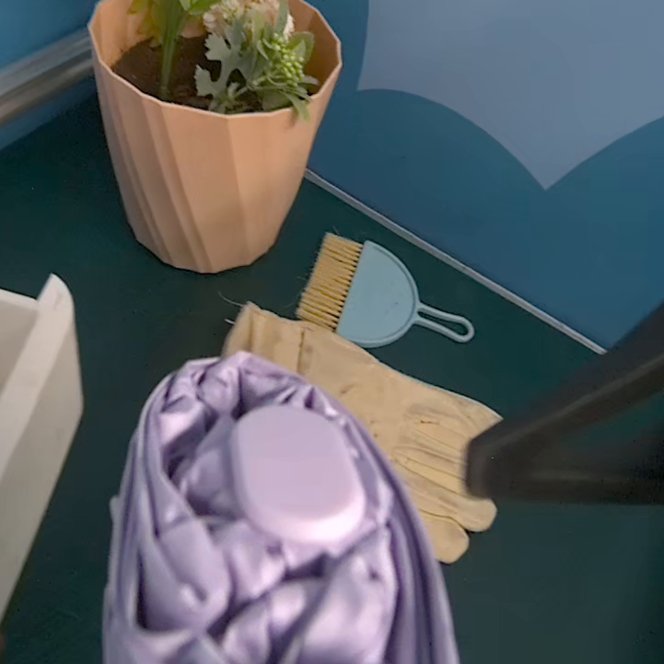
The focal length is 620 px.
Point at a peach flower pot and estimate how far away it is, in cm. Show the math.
Pixel: (206, 168)
Edge pixels: (106, 133), (319, 121)
Span in pixels = sqrt((319 - 106)**2 + (133 - 121)**2) = 213 px
True span ~ 16.6 cm
Depth = focal length * true span / span in pixels = 620 * 16.6 / 213 = 48.3 cm
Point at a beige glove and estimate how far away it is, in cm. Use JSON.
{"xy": [422, 422], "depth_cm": 49.9}
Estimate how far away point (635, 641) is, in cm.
42.9
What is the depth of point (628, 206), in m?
0.548
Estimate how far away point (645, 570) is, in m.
0.459
